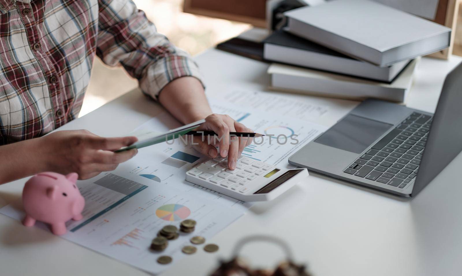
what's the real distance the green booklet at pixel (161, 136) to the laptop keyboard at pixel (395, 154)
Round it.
About 36 centimetres.
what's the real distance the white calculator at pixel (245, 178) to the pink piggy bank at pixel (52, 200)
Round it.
About 26 centimetres.
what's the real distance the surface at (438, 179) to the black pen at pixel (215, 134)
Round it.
About 33 centimetres.
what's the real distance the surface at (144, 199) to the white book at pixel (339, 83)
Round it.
About 47 centimetres.
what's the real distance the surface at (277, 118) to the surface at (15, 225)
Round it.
About 47 centimetres.
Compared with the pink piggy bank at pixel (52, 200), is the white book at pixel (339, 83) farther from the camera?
Yep.
